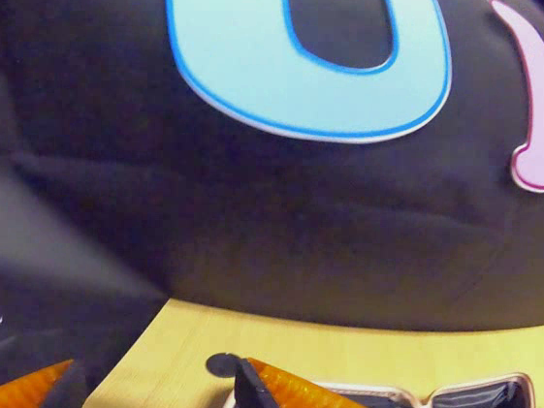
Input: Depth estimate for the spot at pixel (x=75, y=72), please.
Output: 9.9 in
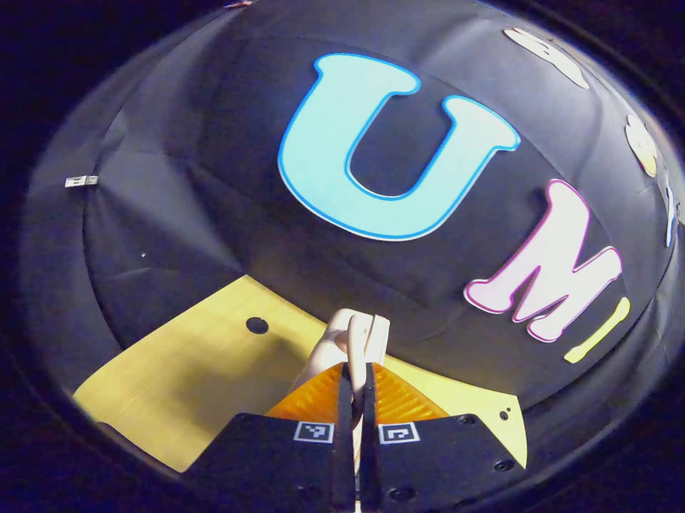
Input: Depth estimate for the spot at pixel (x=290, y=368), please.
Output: 17.4 in
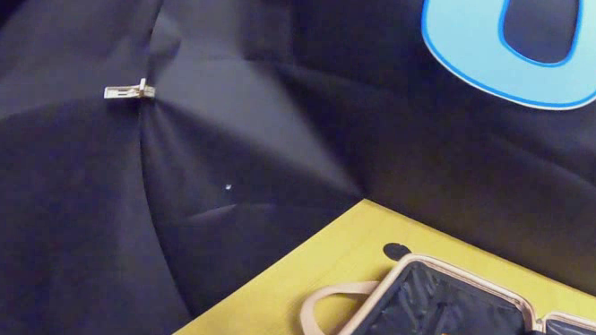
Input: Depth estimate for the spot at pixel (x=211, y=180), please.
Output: 24.4 in
